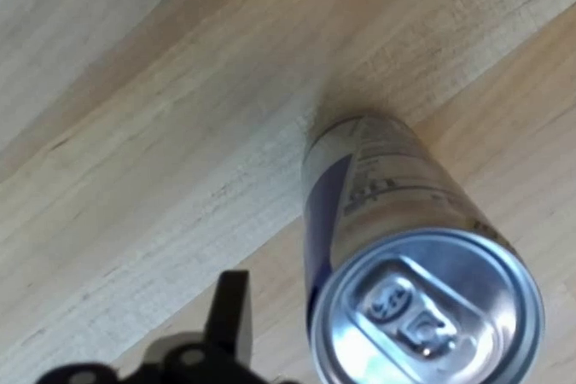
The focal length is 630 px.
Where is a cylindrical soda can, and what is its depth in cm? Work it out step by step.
Position in the image: (425, 312)
Edges: (306, 275), (524, 266)
Apparent span = √((524 - 306)² + (275 - 266)²) = 218 px
Physical span ≈ 5.1 cm
Depth = focal length · physical span / apparent span = 630 · 5.1 / 218 = 14.7 cm
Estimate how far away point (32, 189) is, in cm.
26.6
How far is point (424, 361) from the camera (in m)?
0.147
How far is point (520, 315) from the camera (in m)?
0.140
